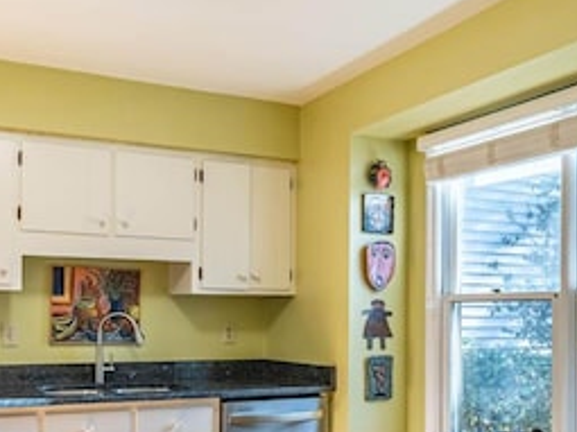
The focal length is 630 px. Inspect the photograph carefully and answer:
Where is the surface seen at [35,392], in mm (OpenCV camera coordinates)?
(-1244, 866, 2846)

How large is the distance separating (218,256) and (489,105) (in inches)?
58.8

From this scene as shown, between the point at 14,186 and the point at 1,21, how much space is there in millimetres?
770

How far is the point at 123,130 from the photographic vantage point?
3.33 meters

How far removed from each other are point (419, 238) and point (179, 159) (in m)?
1.39

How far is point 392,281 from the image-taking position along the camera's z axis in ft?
12.0

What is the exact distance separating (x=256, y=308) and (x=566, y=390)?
5.68ft

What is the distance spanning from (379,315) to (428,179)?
75cm

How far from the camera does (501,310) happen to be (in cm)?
334

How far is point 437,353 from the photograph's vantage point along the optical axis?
3550mm

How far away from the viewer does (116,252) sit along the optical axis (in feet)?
10.7

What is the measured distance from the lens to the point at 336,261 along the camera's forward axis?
360 cm

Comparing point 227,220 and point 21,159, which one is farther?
point 227,220

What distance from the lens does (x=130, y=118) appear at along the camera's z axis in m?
3.36

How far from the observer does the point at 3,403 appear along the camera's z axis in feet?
8.24

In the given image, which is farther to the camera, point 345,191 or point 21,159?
point 345,191

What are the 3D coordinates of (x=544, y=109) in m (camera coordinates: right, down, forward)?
(1.01, -0.41, 3.07)

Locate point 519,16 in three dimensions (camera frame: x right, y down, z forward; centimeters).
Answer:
(82, -72, 281)

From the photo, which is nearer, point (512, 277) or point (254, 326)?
point (512, 277)

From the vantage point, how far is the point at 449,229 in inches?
144

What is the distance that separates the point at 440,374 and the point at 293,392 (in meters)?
0.78
